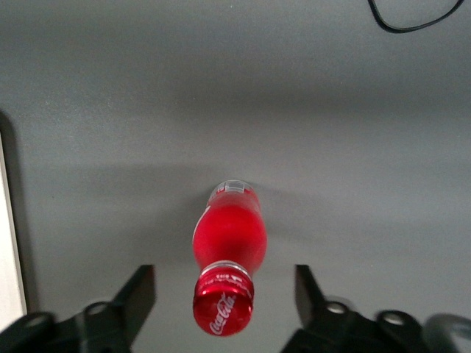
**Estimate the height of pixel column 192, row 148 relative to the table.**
0 millimetres

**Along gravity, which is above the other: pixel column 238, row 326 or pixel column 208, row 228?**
Pixel column 238, row 326

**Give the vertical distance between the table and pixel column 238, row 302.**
185 millimetres

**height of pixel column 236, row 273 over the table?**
176 millimetres

